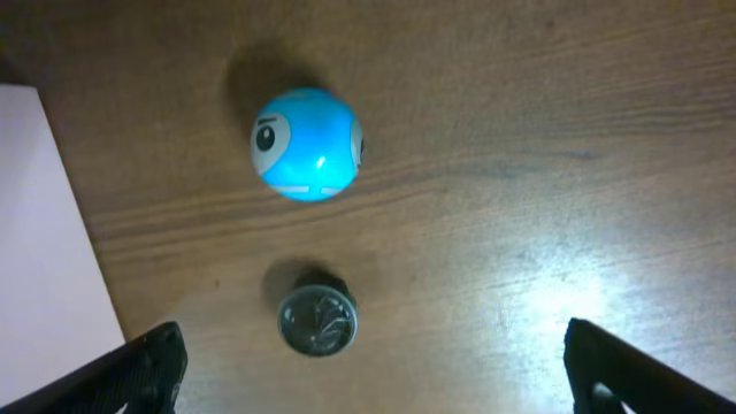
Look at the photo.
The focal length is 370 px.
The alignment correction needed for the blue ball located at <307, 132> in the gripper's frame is 0.03 meters left and 0.03 meters up.
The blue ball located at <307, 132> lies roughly 0.11 meters from the fingertips.
